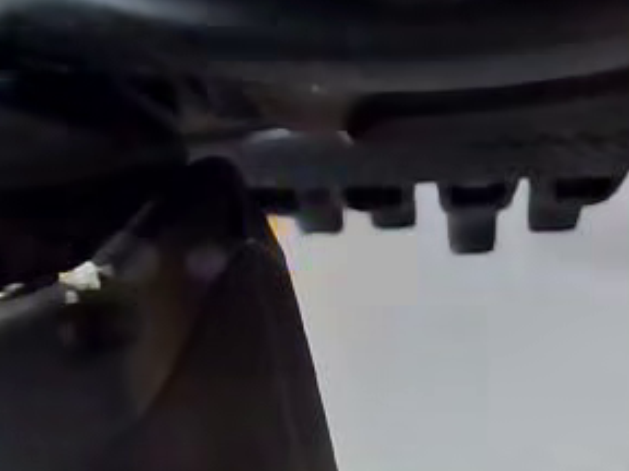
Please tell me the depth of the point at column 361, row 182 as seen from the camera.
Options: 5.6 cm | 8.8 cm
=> 8.8 cm
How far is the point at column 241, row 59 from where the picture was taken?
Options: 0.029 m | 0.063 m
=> 0.063 m
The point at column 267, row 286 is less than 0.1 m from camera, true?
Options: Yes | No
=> Yes
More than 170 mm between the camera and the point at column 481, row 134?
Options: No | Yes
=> No
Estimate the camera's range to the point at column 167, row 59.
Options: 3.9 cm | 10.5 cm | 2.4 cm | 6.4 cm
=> 6.4 cm
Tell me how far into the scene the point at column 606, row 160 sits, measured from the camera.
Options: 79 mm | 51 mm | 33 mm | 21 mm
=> 79 mm
